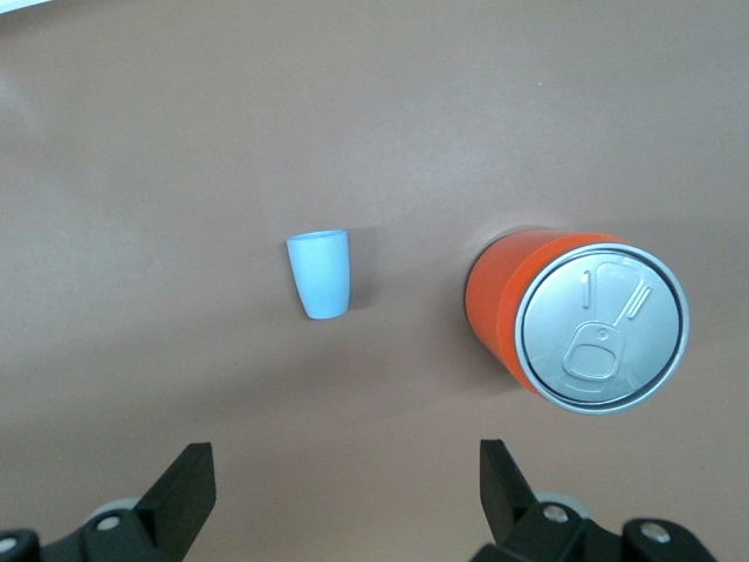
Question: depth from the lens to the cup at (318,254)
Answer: about 21.9 inches

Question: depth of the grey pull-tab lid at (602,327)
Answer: about 16.7 inches

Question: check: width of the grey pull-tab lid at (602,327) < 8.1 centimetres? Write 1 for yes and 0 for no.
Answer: 0

